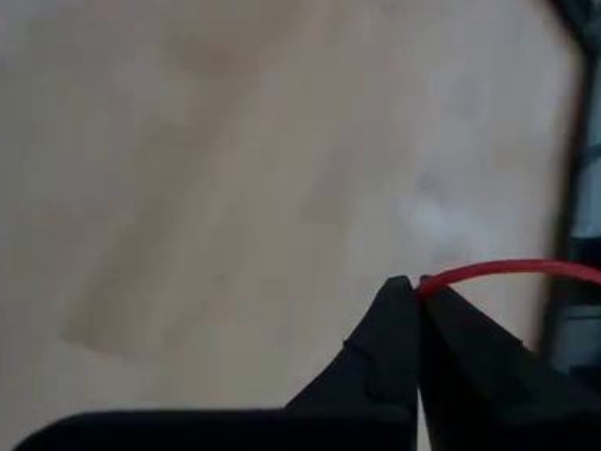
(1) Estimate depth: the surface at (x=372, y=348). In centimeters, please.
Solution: Approx. 7.1 cm.
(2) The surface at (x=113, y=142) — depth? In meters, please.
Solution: Approx. 0.270 m.
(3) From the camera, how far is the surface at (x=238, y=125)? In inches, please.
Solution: Approx. 12.3 in.
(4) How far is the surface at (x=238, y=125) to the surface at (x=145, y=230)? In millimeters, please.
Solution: Approx. 83 mm.
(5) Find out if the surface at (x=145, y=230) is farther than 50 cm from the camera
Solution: No.
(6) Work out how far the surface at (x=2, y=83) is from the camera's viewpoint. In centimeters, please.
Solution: Approx. 24.4 cm.
